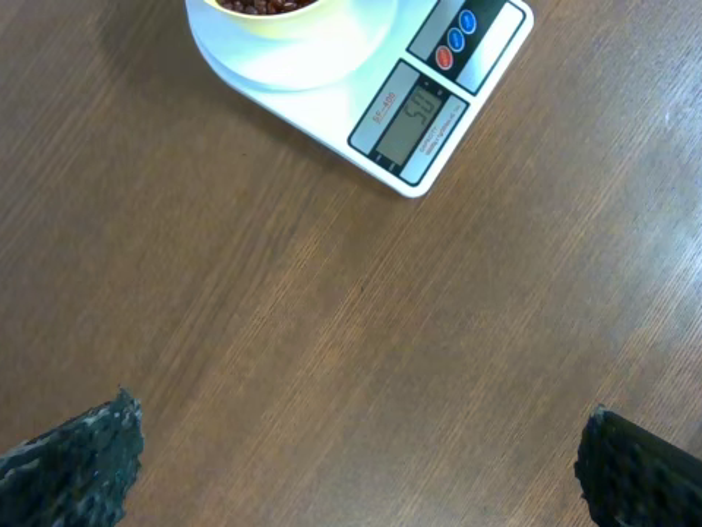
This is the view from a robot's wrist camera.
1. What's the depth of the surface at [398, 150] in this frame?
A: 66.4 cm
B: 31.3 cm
B
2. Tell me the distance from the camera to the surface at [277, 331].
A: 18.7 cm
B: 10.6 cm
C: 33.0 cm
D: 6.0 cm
C
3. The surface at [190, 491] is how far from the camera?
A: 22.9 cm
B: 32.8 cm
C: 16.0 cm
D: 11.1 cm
B
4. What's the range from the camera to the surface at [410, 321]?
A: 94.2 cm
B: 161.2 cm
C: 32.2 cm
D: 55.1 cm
C
